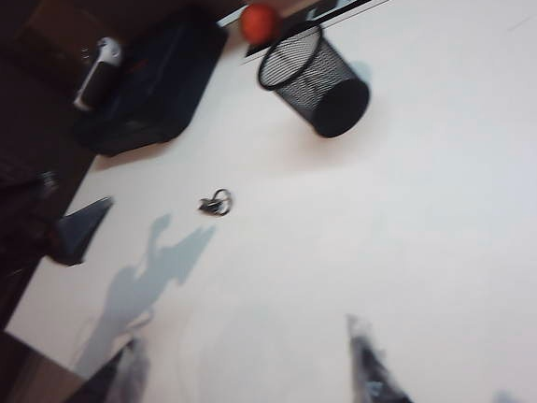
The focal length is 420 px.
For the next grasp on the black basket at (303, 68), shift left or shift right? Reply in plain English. The lateral correction needed for the black basket at (303, 68) is to the right.
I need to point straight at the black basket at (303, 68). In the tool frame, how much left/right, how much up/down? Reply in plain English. The sideways and vertical offset from the gripper's axis to the black basket at (303, 68) is 1.6 centimeters to the right and 4.6 centimeters down.
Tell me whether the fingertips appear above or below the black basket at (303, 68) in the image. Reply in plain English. The fingertips appear below the black basket at (303, 68) in the image.
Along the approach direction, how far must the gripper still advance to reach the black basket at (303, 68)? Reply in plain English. Moving straight along its axis, the tool tip reaches the level of the black basket at (303, 68) after 35.1 centimeters.
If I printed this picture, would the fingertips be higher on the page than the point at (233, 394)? Yes.
